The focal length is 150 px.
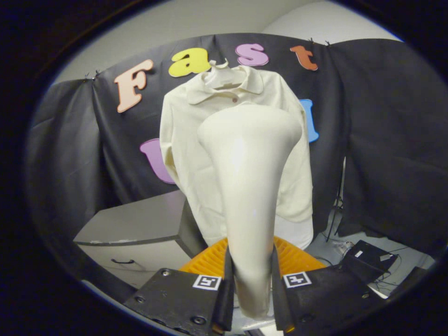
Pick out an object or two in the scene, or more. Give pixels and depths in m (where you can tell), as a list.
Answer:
- drawer (137, 233): 0.312 m
- cream garment steamer (250, 187): 0.099 m
- hanger (221, 75)
- orange ribbed crate (296, 258): 0.081 m
- cream long-sleeved polo shirt (184, 140): 0.397 m

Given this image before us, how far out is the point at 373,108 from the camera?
54.1cm

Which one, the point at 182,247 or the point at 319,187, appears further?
the point at 319,187

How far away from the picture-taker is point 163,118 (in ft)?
1.307

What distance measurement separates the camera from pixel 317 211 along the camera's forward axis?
3.062ft

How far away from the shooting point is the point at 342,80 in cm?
62.9

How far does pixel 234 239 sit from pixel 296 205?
1.375ft

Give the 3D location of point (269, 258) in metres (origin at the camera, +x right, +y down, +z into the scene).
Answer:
(0.031, 0.080, 0.094)

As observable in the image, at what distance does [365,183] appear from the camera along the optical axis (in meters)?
0.755

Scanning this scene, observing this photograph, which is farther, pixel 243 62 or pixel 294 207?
pixel 243 62

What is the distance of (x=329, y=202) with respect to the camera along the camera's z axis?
3.064ft

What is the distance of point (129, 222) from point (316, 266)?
19.25 inches

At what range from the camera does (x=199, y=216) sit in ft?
1.370

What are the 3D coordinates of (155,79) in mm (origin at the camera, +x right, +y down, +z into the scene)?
(-390, -526, 618)

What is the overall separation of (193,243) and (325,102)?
3.452 ft

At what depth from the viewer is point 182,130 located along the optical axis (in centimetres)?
39.5

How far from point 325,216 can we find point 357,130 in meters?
0.817

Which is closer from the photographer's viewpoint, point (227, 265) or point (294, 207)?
point (227, 265)
